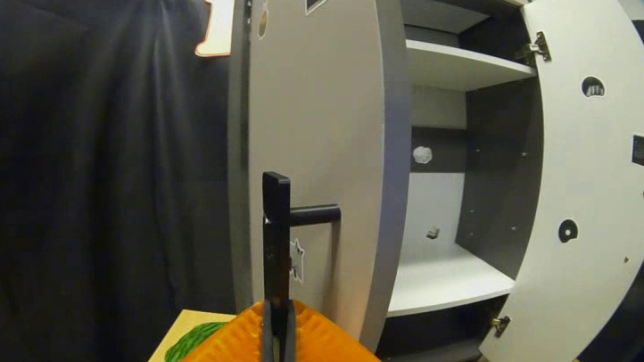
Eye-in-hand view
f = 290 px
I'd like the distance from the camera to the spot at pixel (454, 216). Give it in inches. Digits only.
26.1
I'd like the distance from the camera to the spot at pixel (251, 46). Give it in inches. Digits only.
11.4
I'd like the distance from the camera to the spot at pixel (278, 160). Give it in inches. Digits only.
8.7
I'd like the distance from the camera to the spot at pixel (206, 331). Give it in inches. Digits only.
21.9
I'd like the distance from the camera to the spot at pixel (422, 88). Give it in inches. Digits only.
23.5
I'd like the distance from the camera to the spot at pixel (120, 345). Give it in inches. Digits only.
21.0
